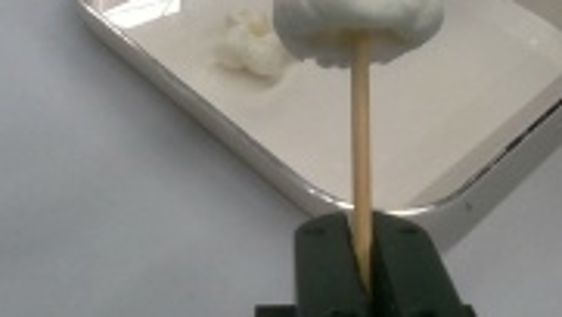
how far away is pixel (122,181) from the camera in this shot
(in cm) 18.4
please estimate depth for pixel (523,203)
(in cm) 19.8
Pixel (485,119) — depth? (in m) 0.217
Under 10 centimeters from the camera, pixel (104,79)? Nope
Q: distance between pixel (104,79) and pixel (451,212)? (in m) 0.112
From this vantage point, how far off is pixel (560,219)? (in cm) 19.5
